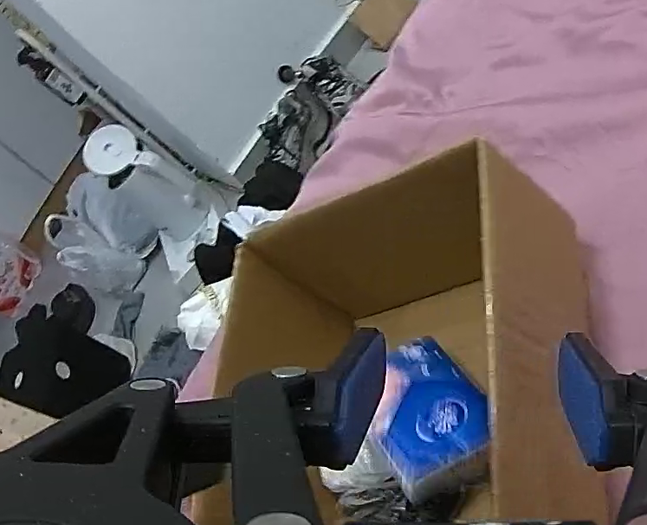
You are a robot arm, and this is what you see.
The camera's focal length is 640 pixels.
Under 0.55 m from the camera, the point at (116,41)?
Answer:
no
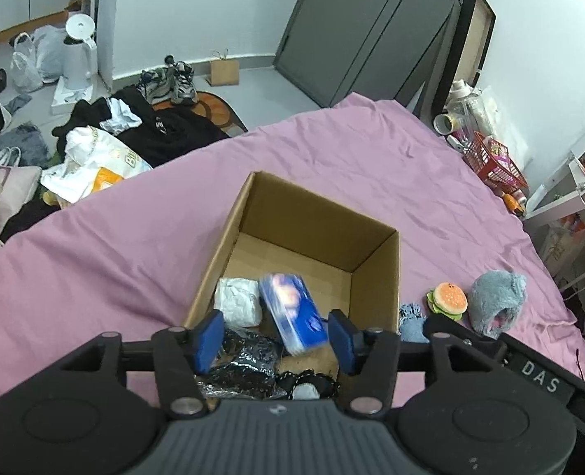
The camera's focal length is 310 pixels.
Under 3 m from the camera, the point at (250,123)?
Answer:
yes
